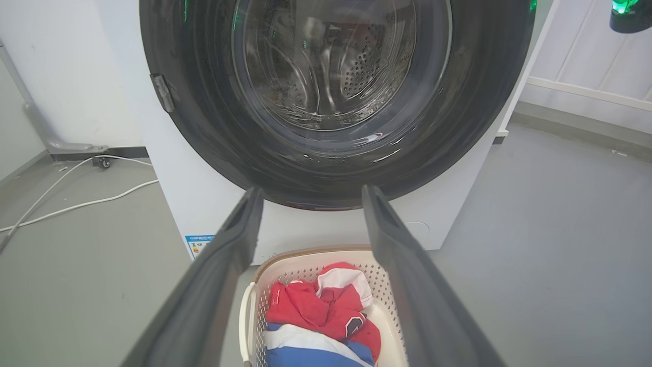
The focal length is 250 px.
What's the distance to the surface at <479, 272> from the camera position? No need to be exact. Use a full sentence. The surface at <479, 272> has a depth from the camera of 64 centimetres.
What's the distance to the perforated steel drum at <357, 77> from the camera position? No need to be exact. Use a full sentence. The perforated steel drum at <357, 77> has a depth from the camera of 41 centimetres.
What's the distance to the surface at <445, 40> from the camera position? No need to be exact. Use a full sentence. The surface at <445, 40> has a depth from the camera of 35 centimetres.
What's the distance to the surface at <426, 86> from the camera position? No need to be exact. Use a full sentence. The surface at <426, 86> has a depth from the camera of 40 centimetres.
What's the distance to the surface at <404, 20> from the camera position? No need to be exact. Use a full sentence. The surface at <404, 20> has a depth from the camera of 36 centimetres.
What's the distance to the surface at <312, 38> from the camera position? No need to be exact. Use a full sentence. The surface at <312, 38> has a depth from the camera of 37 centimetres.
